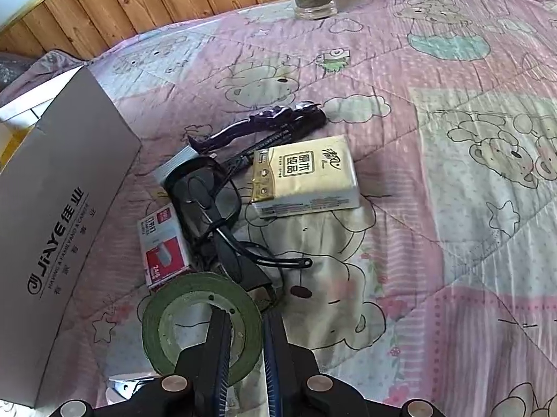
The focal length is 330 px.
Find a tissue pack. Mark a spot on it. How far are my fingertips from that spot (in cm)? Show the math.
Where the fingertips would meet: at (247, 325), depth ≈ 12.9 cm
Tissue pack: at (307, 177), depth ≈ 22.1 cm
Forward = object depth - fingertip depth = 22.1 - 12.9 = 9.2 cm
Right of the fingertips ≈ 4.2 cm
Down from the fingertips ≈ -7.6 cm
Total distance = √(forward² + right² + down²) = √(9.2² + 4.2² + (-7.6)²) = 12.7 cm
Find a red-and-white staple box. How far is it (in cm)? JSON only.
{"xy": [162, 241], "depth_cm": 24.8}
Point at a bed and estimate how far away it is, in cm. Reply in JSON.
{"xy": [486, 247], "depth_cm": 17.4}
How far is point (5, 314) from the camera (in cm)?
20.6
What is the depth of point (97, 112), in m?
0.292
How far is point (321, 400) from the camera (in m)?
0.071
